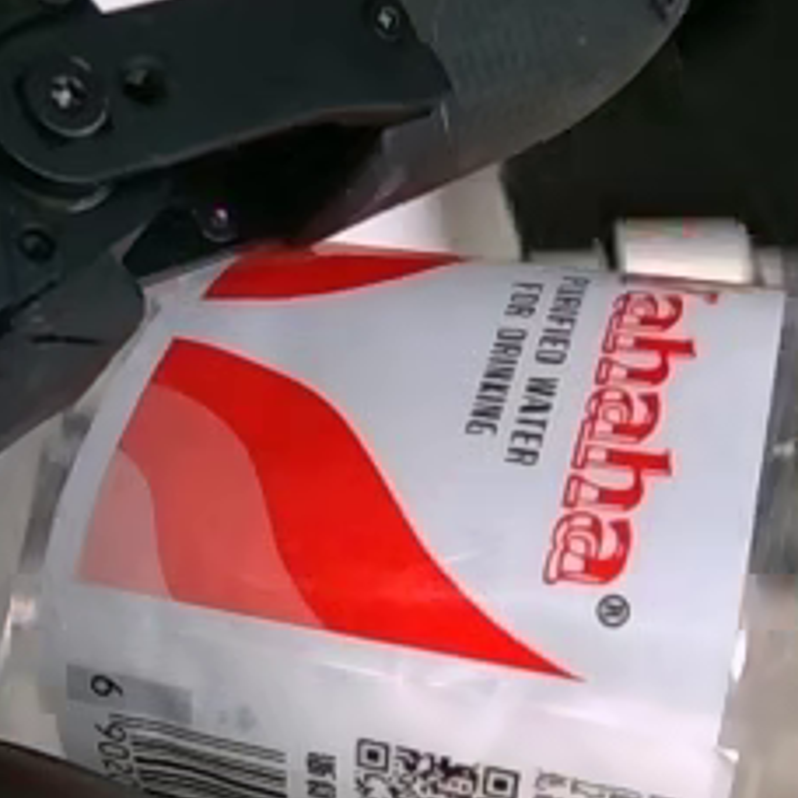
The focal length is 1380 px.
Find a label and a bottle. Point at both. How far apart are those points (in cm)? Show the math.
Label: pixel (411, 516), depth: about 9.1 cm
Bottle: pixel (705, 656), depth: about 8.5 cm
Gap in the image plane: about 1.9 cm
Depth gap = 9.1 - 8.5 = 0.6 cm
Total distance = sqrt(gap in the image plane^2 + depth gap^2) = sqrt(1.9^2 + 0.6^2) = 2.0 cm
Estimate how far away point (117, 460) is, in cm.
9.9
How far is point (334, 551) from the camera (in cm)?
9.2
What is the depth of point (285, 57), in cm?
9.0
